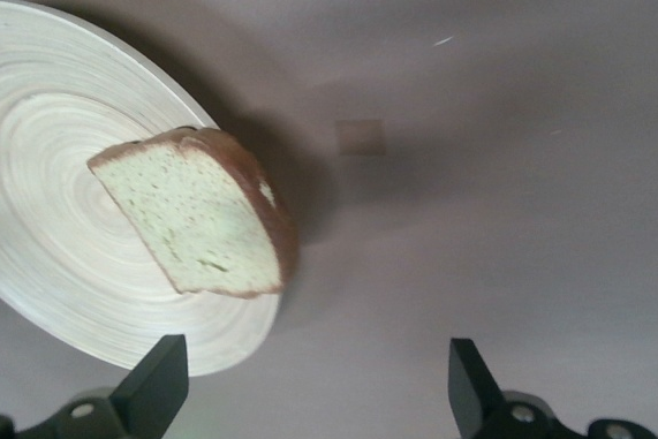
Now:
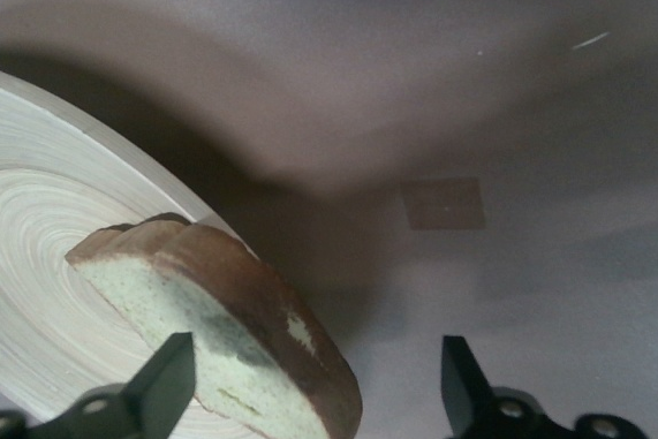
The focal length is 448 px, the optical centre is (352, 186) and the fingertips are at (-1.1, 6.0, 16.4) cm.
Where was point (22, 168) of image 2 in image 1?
[62, 93]
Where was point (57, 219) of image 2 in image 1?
[76, 137]
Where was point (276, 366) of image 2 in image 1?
[251, 212]
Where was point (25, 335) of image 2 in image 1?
[21, 241]
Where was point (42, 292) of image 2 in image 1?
[45, 202]
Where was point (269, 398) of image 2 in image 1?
[240, 246]
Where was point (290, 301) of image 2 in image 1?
[263, 174]
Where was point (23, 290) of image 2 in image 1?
[28, 200]
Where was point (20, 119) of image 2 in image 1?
[84, 52]
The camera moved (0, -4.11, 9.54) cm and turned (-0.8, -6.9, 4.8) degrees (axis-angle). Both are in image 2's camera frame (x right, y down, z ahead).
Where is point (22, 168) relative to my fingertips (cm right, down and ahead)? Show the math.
In image 1: (62, 93)
Lens distortion: small
Corrected for the turn = (62, 93) rotated by (0.8, 6.9, -4.8) degrees = (126, 114)
Shift in x = 126 − 22 = 104 px
Pixels from centre = 126 − 352 = -226 px
Depth = (focal length × move right − pixels from centre × move ahead) ÷ shift = (448 × 0 − (-226) × 9.54) ÷ 104 = (0 − (-2156.04)) ÷ 104 = 2156.04 ÷ 104 = 20.7 cm
Right of the camera ≈ -15.4 cm
Down from the camera ≈ -0.8 cm
From the fingertips = (right, down, depth) − fingertips = (-15.4, -0.8, 20.7) − (-1.1, 6.0, 16.4) = (-14.3, -6.8, 4.3) cm
Between the fingers? no
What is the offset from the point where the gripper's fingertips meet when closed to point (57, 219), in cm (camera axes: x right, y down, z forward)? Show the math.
In image 1: (76, 137)
Lens distortion: small
Corrected for the turn = (76, 137) rotated by (0.8, 6.9, -4.8) degrees = (142, 154)
Shift in x = 142 − 57 = 85 px
Pixels from centre = 142 − 352 = -210 px
Depth = (focal length × move right − pixels from centre × move ahead) ÷ shift = (448 × 0 − (-210) × 9.54) ÷ 85 = (0 − (-2003.4)) ÷ 85 = 2003.4 ÷ 85 = 23.6 cm
Right of the camera ≈ -15.8 cm
Down from the camera ≈ 1.8 cm
From the fingertips = (right, down, depth) − fingertips = (-15.8, 1.8, 23.6) − (-1.1, 6.0, 16.4) = (-14.7, -4.2, 7.2) cm
Between the fingers? no
